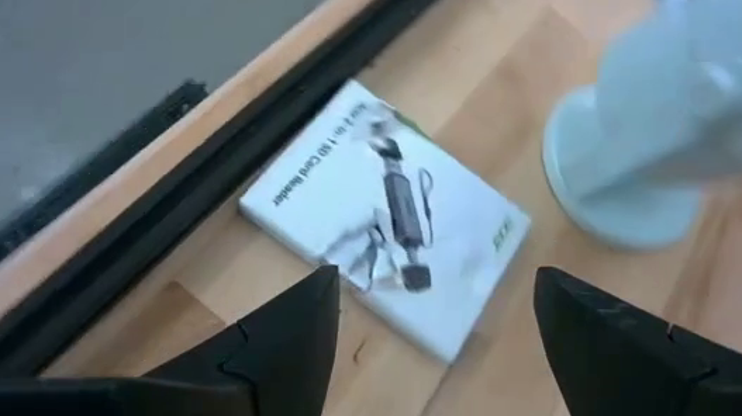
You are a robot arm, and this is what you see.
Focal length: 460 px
Would a person facing the camera need to reach to their right to get the jug? Answer: no
Would a rule saying the gripper must be to the left of the jug, in the camera's view, be satisfied? Answer: yes
